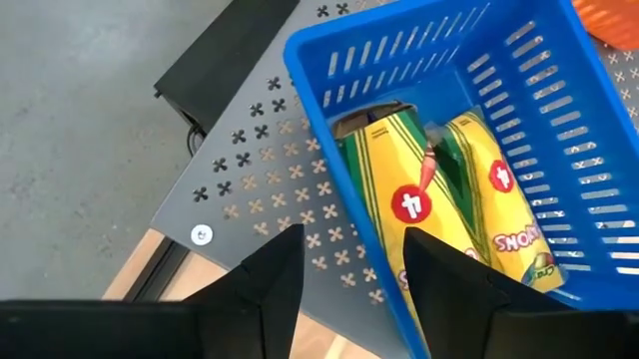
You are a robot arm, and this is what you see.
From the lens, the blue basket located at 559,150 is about 8.5 inches away.
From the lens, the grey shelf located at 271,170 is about 9.4 inches away.
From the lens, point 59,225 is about 35.5 inches away.
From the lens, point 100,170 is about 37.0 inches away.
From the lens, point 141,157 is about 37.8 inches away.
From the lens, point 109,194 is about 36.7 inches away.
